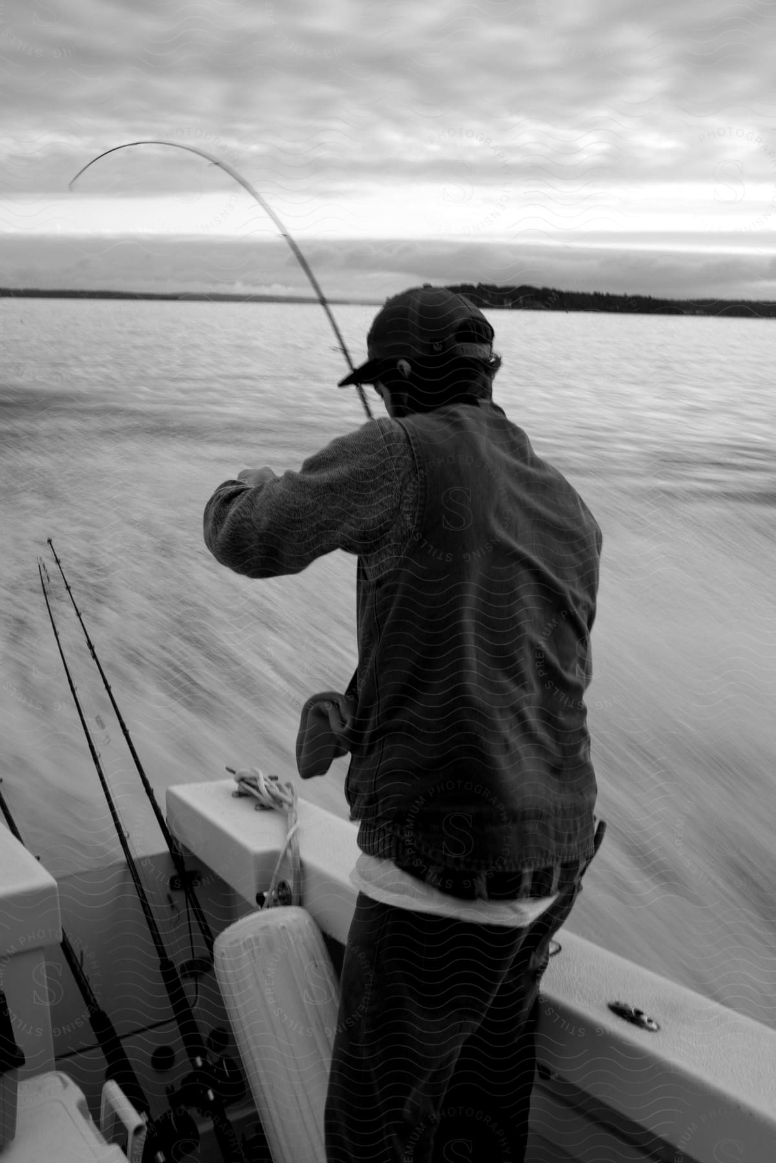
Query: What's the dark pants near <436, 1035>'s width?
Result: Roughly 0.37 meters.
Query: Longest visible extent of the dark jacket near <449, 629>?
Result: Roughly 0.67 meters.
